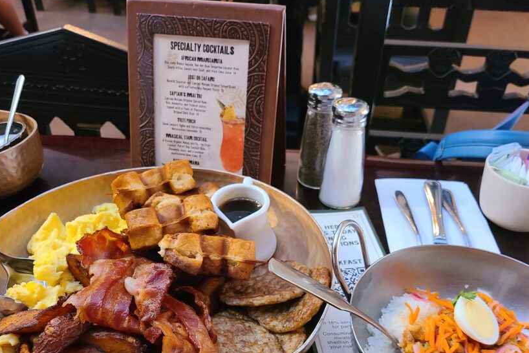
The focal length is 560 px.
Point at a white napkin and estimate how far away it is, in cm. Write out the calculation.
Position in the image: (423, 215)
Edges: (379, 203), (492, 234)
Apparent size = sqrt((492 - 379)^2 + (234 - 203)^2) = 117 px
True size ≈ 12.7 cm
Depth = focal length * true size / apparent size = 560 * 12.7 / 117 = 60.8 cm
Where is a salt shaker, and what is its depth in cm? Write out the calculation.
Position in the image: (345, 155)
Edges: (338, 208), (351, 98)
Apparent size = sqrt((351 - 338)^2 + (208 - 98)^2) = 111 px
True size ≈ 11.7 cm
Depth = focal length * true size / apparent size = 560 * 11.7 / 111 = 59.0 cm
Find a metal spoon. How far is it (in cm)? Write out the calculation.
Position in the image: (323, 295)
Edges: (269, 261), (400, 349)
Apparent size = sqrt((400 - 269)^2 + (349 - 261)^2) = 158 px
True size ≈ 11.9 cm
Depth = focal length * true size / apparent size = 560 * 11.9 / 158 = 42.2 cm
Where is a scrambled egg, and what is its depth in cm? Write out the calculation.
Position in the image: (56, 253)
Edges: (21, 301), (105, 203)
Apparent size = sqrt((105 - 21)^2 + (301 - 203)^2) = 129 px
True size ≈ 11.6 cm
Depth = focal length * true size / apparent size = 560 * 11.6 / 129 = 50.4 cm
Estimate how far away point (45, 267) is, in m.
0.481
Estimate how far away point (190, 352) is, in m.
0.396
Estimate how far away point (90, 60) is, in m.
0.723
